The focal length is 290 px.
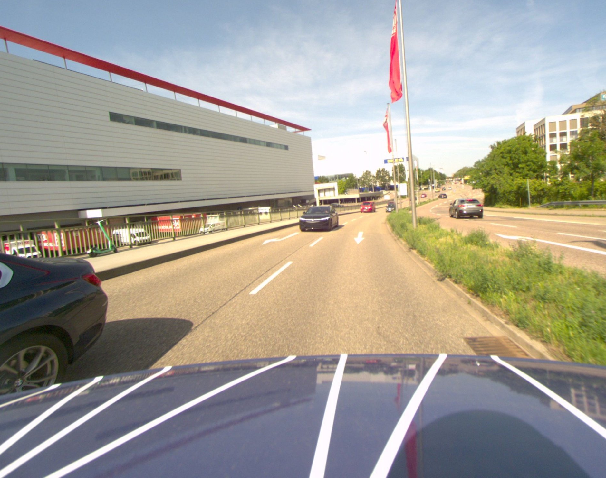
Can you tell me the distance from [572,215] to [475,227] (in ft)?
37.7

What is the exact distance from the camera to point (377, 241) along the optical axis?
45.2 feet

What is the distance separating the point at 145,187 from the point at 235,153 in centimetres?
2612

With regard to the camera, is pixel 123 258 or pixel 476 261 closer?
pixel 476 261

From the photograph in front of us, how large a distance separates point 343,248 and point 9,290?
9284 millimetres

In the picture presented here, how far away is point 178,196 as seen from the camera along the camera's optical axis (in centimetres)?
6493

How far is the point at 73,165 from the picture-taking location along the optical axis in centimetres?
4945

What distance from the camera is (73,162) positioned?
4944 cm

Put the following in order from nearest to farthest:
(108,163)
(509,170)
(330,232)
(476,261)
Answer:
(476,261), (330,232), (509,170), (108,163)

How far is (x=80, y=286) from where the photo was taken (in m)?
3.15

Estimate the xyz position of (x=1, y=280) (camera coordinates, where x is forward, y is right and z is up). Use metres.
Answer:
(2.56, -2.18, -0.28)

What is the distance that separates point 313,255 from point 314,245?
216 cm

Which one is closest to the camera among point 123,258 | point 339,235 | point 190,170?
point 123,258

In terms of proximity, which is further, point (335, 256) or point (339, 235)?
point (339, 235)

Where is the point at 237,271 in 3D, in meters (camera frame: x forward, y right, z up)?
(8.16, -1.64, -0.82)

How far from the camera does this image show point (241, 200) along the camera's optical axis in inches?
2898

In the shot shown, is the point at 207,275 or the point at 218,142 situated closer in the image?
the point at 207,275

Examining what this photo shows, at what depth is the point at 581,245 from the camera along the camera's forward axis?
25.8 feet

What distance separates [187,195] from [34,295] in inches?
2688

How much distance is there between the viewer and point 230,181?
253 feet

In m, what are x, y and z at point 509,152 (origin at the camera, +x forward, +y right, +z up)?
(47.03, 37.41, 15.48)

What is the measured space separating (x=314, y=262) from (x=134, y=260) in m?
5.26

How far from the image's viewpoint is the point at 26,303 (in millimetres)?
2705
